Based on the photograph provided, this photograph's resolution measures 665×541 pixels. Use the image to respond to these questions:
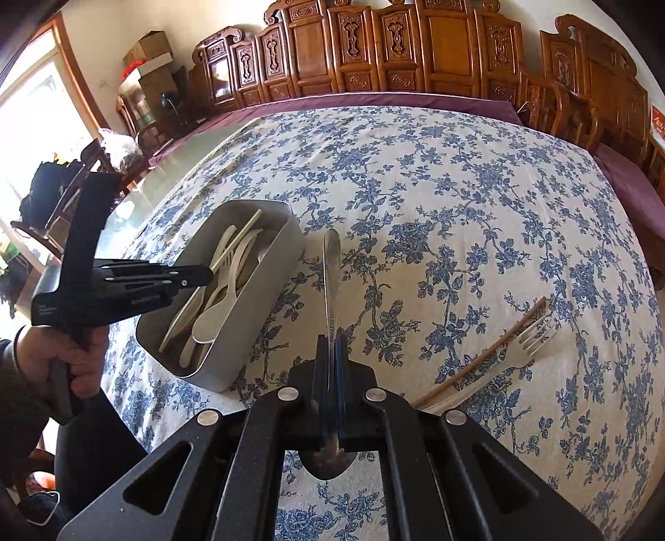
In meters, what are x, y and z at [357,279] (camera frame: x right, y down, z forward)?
(0.026, -0.002, 0.258)

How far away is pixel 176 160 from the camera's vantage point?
675 millimetres

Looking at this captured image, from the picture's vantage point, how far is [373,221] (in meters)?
0.301

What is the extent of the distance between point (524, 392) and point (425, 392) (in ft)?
0.303

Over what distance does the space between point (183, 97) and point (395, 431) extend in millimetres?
2214

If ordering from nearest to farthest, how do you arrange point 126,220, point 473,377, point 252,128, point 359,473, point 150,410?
1. point 359,473
2. point 473,377
3. point 150,410
4. point 126,220
5. point 252,128

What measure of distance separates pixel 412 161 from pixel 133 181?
184.2 cm

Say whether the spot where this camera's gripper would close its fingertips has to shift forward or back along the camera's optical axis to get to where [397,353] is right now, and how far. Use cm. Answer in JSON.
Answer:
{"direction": "forward", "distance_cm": 7.7}

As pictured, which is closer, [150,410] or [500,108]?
[150,410]

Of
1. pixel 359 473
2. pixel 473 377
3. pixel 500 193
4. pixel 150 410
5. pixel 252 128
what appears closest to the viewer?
pixel 359 473

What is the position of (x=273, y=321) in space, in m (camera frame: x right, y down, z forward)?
(-0.058, 0.040, 0.251)

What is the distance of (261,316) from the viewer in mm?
240

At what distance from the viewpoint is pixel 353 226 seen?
302mm

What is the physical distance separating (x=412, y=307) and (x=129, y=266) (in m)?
0.271

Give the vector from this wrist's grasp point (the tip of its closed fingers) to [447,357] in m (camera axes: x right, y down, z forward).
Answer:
(0.097, 0.028, 0.065)

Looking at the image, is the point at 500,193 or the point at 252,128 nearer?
the point at 500,193

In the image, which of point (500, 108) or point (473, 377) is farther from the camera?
point (500, 108)

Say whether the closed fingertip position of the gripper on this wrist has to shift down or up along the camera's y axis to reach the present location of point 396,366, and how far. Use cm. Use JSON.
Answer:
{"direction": "down", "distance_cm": 3.5}

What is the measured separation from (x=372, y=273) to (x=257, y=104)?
62.41 inches

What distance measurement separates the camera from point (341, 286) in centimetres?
25.7

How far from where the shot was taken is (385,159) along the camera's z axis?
378mm

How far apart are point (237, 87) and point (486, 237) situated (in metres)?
1.743

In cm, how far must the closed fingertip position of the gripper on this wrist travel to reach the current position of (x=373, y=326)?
10.3

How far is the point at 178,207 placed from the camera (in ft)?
1.474

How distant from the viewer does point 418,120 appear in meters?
0.451

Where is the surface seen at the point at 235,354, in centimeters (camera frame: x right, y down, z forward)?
(-8.6, 6.6, 21.2)

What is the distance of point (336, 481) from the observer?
0.155 metres
